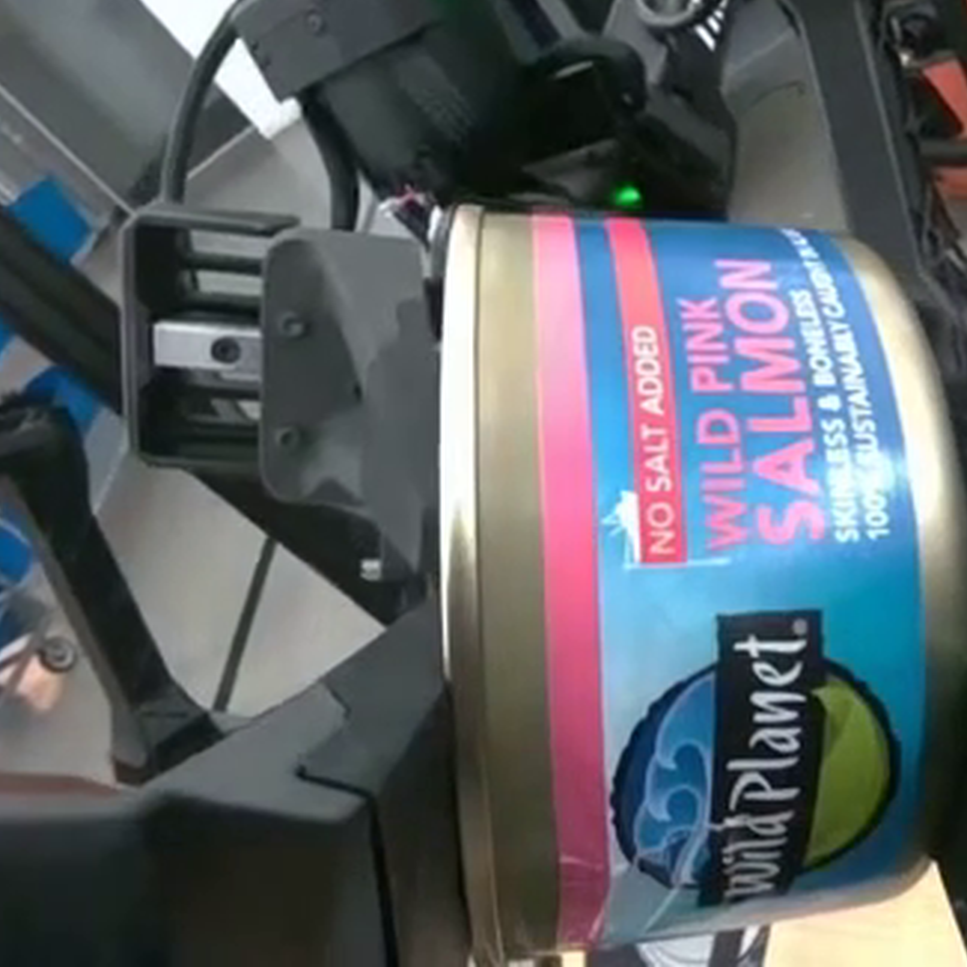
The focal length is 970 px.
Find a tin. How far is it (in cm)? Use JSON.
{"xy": [706, 507], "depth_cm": 7.9}
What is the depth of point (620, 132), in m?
0.293
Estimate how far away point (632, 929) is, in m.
0.088
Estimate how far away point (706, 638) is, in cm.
7.8
